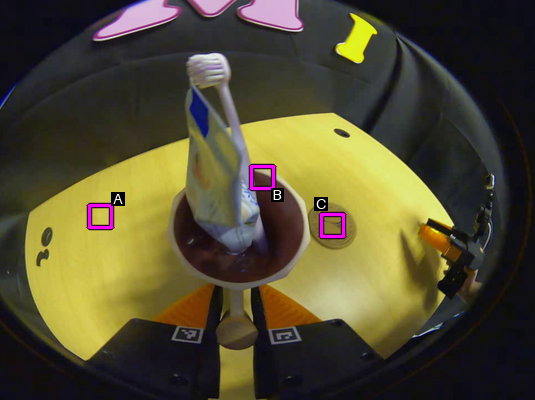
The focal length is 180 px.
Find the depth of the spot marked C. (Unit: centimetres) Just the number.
27.8

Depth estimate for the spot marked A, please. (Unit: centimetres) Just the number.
21.1

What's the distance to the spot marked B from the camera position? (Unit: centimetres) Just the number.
9.9

